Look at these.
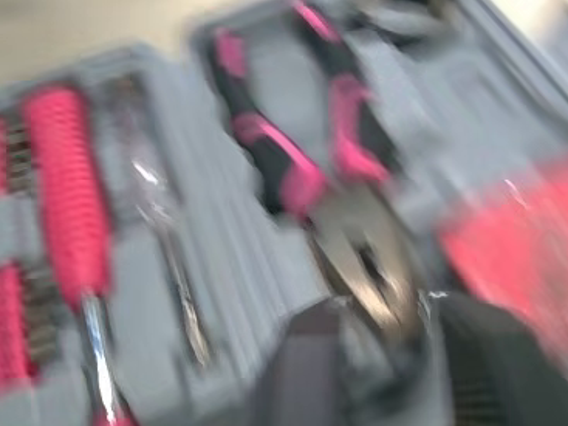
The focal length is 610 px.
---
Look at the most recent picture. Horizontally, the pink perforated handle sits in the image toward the left.
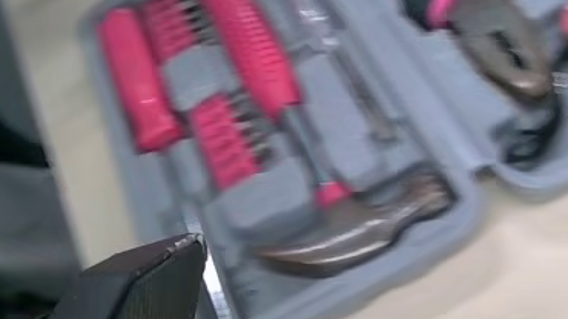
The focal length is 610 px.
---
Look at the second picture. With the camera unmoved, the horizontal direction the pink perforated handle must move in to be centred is right.
